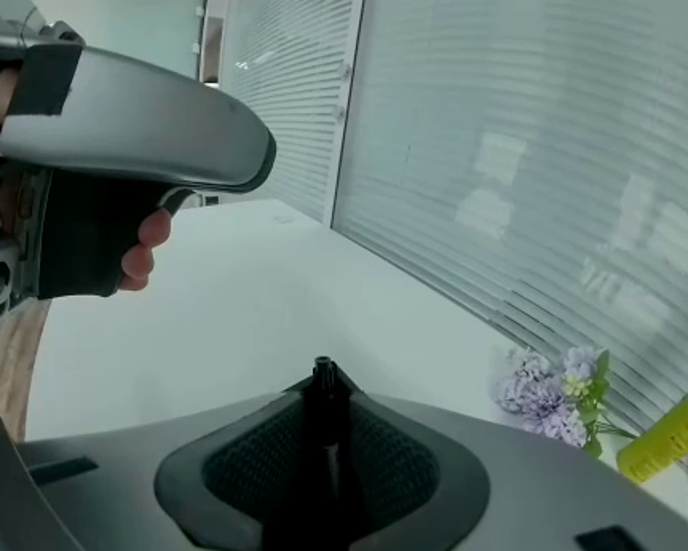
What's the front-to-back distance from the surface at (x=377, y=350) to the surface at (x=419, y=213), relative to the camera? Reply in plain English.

From the viewpoint, the surface at (x=419, y=213) is farther than the surface at (x=377, y=350) by approximately 139 mm.

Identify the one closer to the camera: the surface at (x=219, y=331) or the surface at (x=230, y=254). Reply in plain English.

From the camera's viewpoint, the closer of the surface at (x=219, y=331) and the surface at (x=230, y=254) is the surface at (x=219, y=331).

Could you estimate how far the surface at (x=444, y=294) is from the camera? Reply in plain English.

The camera depth at the surface at (x=444, y=294) is 445 mm.

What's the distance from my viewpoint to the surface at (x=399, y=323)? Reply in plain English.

Seen from the camera, the surface at (x=399, y=323) lies at a depth of 356 mm.

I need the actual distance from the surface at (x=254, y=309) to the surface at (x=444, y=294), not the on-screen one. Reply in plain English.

The actual distance between the surface at (x=254, y=309) and the surface at (x=444, y=294) is close to 340 mm.

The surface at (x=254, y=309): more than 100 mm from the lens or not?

yes

